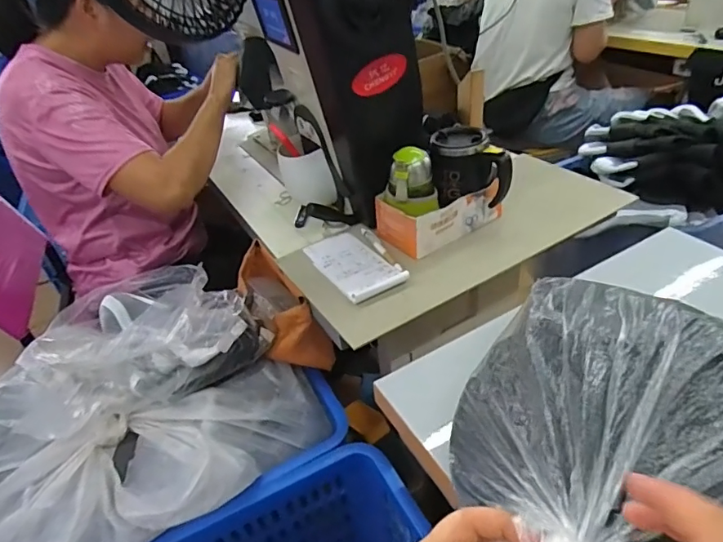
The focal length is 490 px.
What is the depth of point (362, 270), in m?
0.74
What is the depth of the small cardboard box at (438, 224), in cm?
79.1
